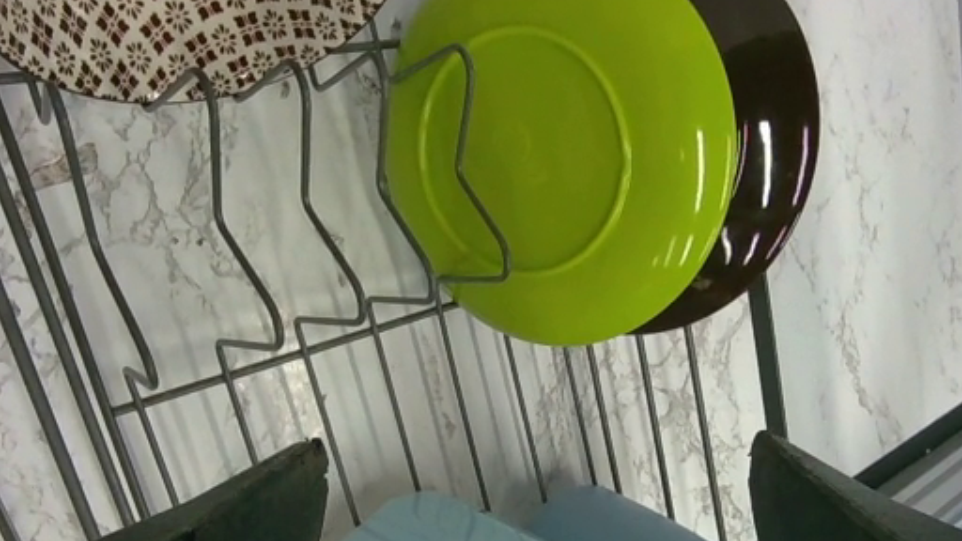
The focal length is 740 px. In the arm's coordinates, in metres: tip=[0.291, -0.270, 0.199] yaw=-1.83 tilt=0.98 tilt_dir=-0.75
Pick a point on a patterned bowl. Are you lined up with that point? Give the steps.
Patterned bowl: at (106, 4)
Going straight down, the gripper lands at: (281, 393)
Error right in the image ≈ -0.061 m
Error up in the image ≈ 0.129 m
Image right, in the arm's axes = (cos(yaw), sin(yaw)) = (cos(-1.83), sin(-1.83)) = (-0.256, -0.967)
Image up, in the arm's axes = (-sin(yaw), cos(yaw)) = (0.967, -0.256)
Move = error right * image right + error up * image up = -0.061 * (-0.256, -0.967) + 0.129 * (0.967, -0.256) = (0.140, 0.026) m
Target = tip + move = (0.291, -0.270) + (0.140, 0.026) = (0.431, -0.244) m
Distance to move = sqrt(0.140^2 + 0.026^2) = 0.142 m
Lined up (within 0.02 m)? 0.142 >= 0.02, so no
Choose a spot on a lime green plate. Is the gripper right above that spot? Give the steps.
Lime green plate: at (602, 138)
Going straight down, the gripper lands at: (281, 393)
Error right in the image ≈ 0.078 m
Error up in the image ≈ 0.090 m
Image right, in the arm's axes = (cos(yaw), sin(yaw)) = (cos(-1.83), sin(-1.83)) = (-0.256, -0.967)
Image up, in the arm's axes = (-sin(yaw), cos(yaw)) = (0.967, -0.256)
Move = error right * image right + error up * image up = 0.078 * (-0.256, -0.967) + 0.090 * (0.967, -0.256) = (0.067, -0.098) m
Target = tip + move = (0.291, -0.270) + (0.067, -0.098) = (0.358, -0.368) m
Distance to move = sqrt(0.067^2 + (-0.098)^2) = 0.119 m
Lined up (within 0.02 m)? 0.119 >= 0.02, so no
